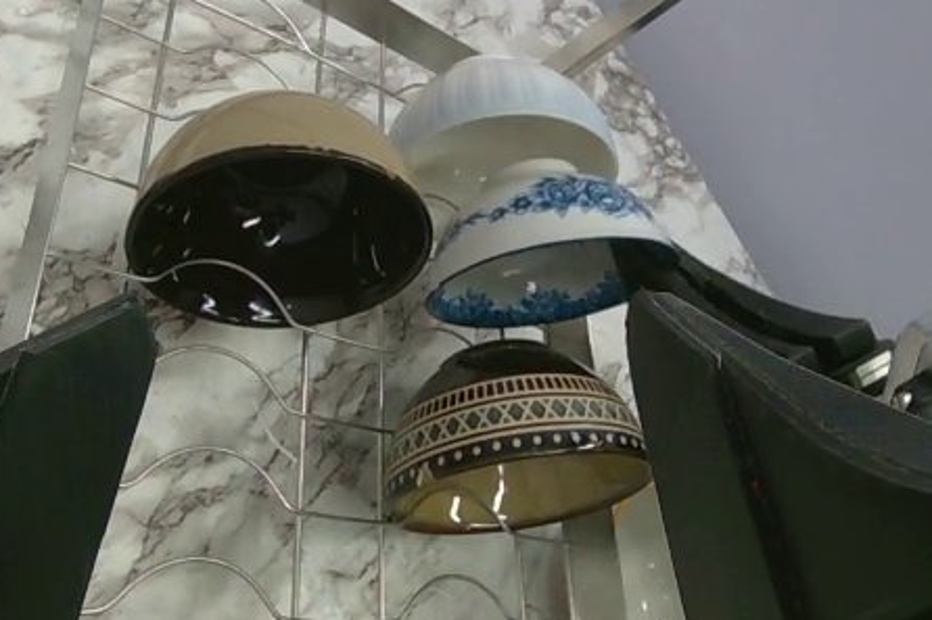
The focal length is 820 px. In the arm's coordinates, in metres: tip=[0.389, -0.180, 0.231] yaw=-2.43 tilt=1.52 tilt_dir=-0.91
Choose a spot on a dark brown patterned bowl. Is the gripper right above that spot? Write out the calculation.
Dark brown patterned bowl: pixel (515, 439)
Spot straight below the gripper: (13, 542)
Offset right in the picture ≈ 0.128 m
Offset up in the picture ≈ 0.032 m
Picture right, in the arm's axes = (cos(yaw), sin(yaw)) = (cos(-2.43), sin(-2.43)) = (-0.757, -0.653)
Picture up, in the arm's axes = (-sin(yaw), cos(yaw)) = (0.653, -0.757)
Move = offset right × picture right + offset up × picture up = 0.128 × (-0.757, -0.653) + 0.032 × (0.653, -0.757) = (-0.076, -0.108) m
Target = tip + move = (0.389, -0.180) + (-0.076, -0.108) = (0.313, -0.288) m
Length of the move = √((-0.076)² + (-0.108)²) = 0.132 m
Lined up (within 0.02 m)? 0.132 ≥ 0.02, so no
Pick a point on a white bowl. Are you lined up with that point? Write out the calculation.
White bowl: pixel (529, 224)
Spot straight below the gripper: (13, 542)
Offset right in the picture ≈ 0.132 m
Offset up in the picture ≈ 0.120 m
Picture right, in the arm's axes = (cos(yaw), sin(yaw)) = (cos(-2.43), sin(-2.43)) = (-0.757, -0.653)
Picture up, in the arm's axes = (-sin(yaw), cos(yaw)) = (0.653, -0.757)
Move = offset right × picture right + offset up × picture up = 0.132 × (-0.757, -0.653) + 0.120 × (0.653, -0.757) = (-0.022, -0.177) m
Target = tip + move = (0.389, -0.180) + (-0.022, -0.177) = (0.367, -0.357) m
Length of the move = √((-0.022)² + (-0.177)²) = 0.178 m
Lined up (within 0.02 m)? 0.178 ≥ 0.02, so no
